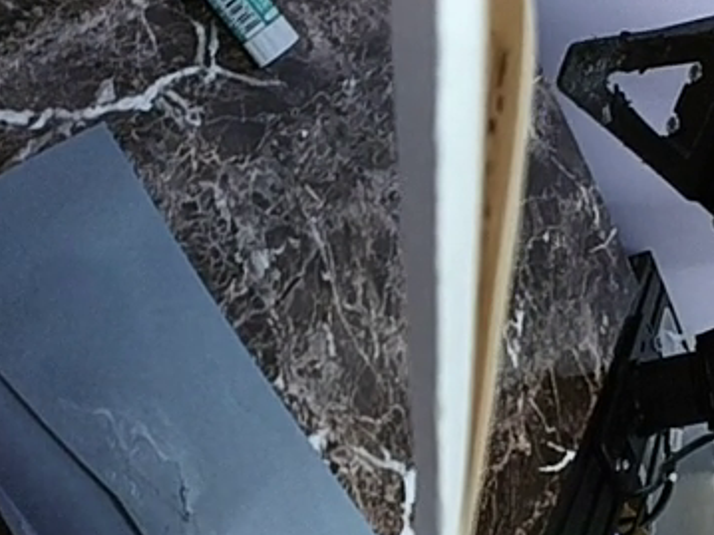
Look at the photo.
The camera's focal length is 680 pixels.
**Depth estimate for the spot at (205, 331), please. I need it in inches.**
10.2 inches

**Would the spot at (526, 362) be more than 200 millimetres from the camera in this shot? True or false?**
true

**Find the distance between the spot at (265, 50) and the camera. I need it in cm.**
30.7 centimetres

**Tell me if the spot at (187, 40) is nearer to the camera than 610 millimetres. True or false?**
true

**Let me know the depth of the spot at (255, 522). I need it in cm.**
24.9 centimetres

